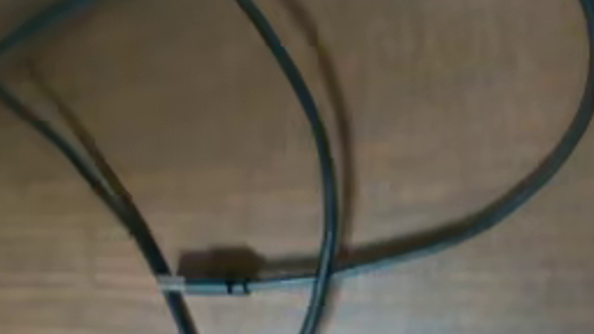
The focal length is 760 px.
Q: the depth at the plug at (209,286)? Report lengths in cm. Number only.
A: 28.0
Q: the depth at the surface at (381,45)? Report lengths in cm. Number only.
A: 26.3
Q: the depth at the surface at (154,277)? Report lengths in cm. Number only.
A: 29.2
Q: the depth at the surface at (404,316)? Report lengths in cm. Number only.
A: 26.1
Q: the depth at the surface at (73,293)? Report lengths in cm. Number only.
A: 30.4
